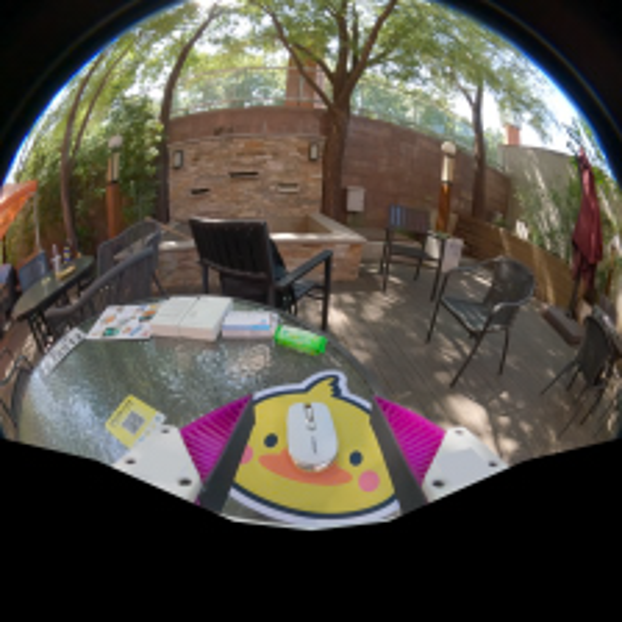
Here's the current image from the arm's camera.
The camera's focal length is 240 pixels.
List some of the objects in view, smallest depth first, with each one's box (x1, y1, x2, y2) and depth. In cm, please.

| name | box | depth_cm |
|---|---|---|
| yellow duck mouse pad | [230, 372, 400, 525] | 22.5 |
| yellow QR code card | [106, 394, 167, 447] | 24.3 |
| white computer mouse | [286, 403, 339, 472] | 26.5 |
| green bottle | [275, 325, 328, 355] | 42.1 |
| white book | [150, 297, 197, 336] | 43.1 |
| white book | [178, 297, 233, 342] | 43.5 |
| colorful paper booklet | [86, 303, 158, 339] | 44.4 |
| white book | [222, 311, 278, 339] | 44.4 |
| black chair | [189, 219, 333, 330] | 92.9 |
| black chair | [428, 258, 533, 386] | 118.3 |
| black chair | [81, 219, 167, 297] | 177.0 |
| black chair | [378, 205, 442, 300] | 250.7 |
| wooden lamp post | [436, 142, 455, 233] | 299.4 |

